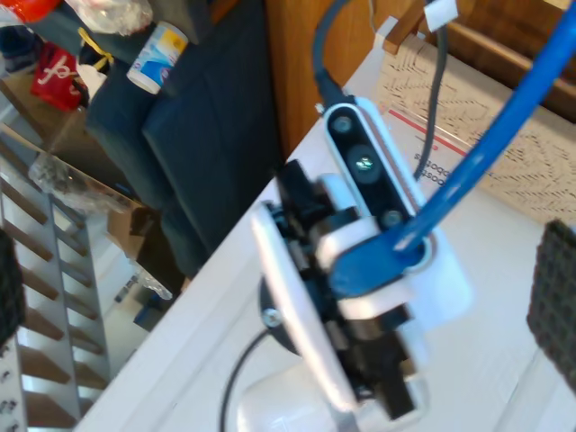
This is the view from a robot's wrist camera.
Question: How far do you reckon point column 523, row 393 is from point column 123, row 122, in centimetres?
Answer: 154.9

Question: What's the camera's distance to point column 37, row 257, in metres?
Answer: 3.994

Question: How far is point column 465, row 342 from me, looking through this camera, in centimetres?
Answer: 151.3

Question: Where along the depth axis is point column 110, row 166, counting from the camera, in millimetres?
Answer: 3153

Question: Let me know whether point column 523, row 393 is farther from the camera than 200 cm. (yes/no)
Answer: No

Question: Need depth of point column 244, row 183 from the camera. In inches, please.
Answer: 123.3

